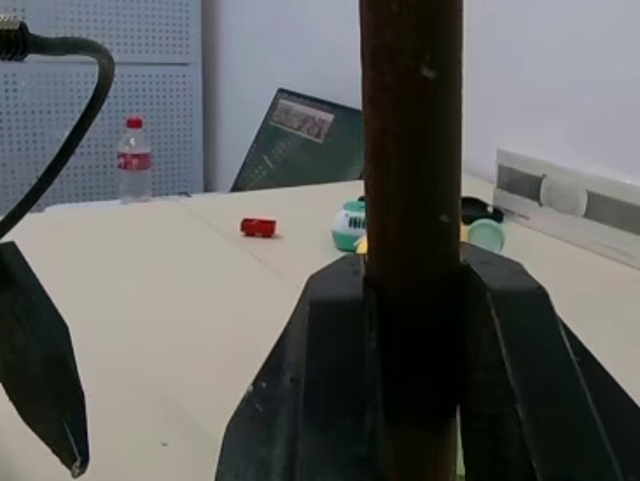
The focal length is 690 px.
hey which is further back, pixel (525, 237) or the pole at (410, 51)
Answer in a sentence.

Comparing the pole at (410, 51) and pixel (525, 237), the more distant object is pixel (525, 237).

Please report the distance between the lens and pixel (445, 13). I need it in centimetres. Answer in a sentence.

Pixel (445, 13) lies at roughly 7.4 centimetres from the camera.

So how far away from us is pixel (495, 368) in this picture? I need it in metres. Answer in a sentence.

Pixel (495, 368) sits 0.070 metres from the camera.

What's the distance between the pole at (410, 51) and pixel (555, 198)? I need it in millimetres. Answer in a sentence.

The segment joining the pole at (410, 51) and pixel (555, 198) has a length of 683 millimetres.

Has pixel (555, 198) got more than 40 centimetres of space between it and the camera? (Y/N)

Y

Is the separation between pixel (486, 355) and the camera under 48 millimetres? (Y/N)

N

